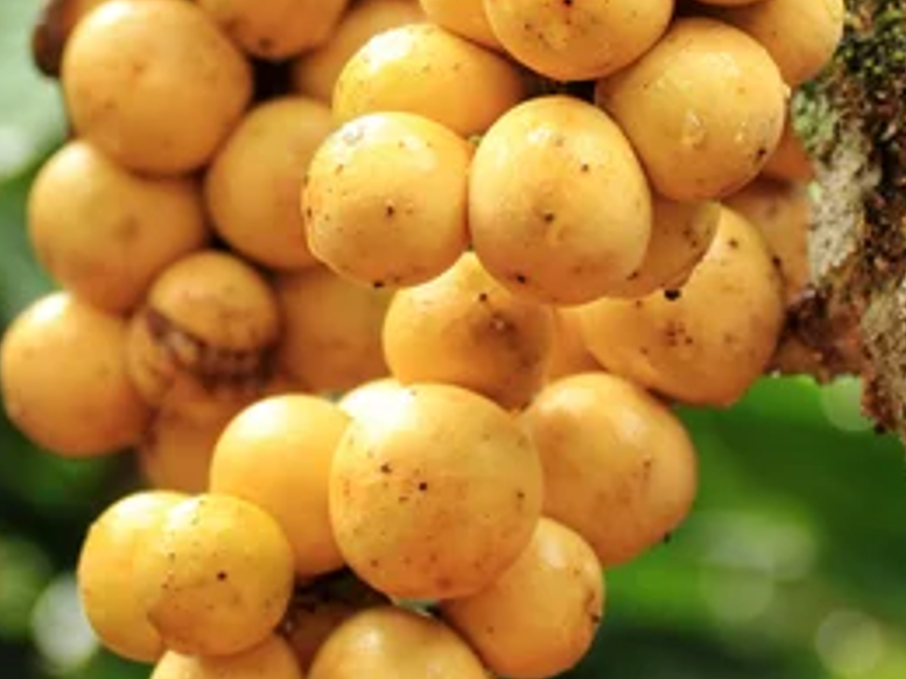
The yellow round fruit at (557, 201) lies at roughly 58.3 cm from the camera.
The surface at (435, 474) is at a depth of 61.0 cm.
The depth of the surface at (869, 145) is 63.7 cm.
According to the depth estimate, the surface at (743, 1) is 60.3 cm from the camera.
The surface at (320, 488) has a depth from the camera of 63.5 cm.
